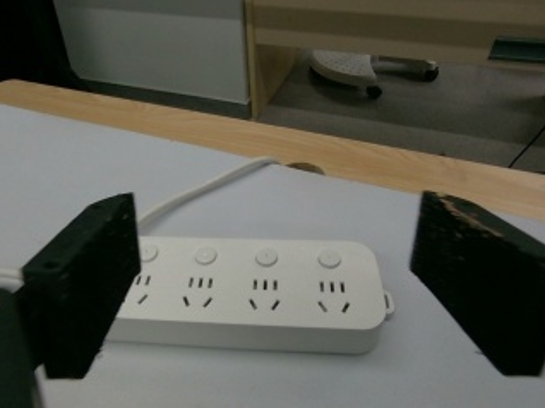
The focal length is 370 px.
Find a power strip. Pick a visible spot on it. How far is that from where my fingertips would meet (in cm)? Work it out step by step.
Where the fingertips would meet: at (272, 227), depth ≈ 11.2 cm
Power strip: at (249, 290), depth ≈ 24.0 cm
Ahead = object depth - fingertip depth = 24.0 - 11.2 = 12.8 cm
Right of the fingertips ≈ -0.5 cm
Down from the fingertips ≈ 4.8 cm
Total distance = √(ahead² + right² + down²) = √(12.8² + (-0.5)² + 4.8²) = 13.7 cm
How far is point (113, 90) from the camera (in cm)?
162.8
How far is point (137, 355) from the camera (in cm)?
24.5
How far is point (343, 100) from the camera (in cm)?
166.2
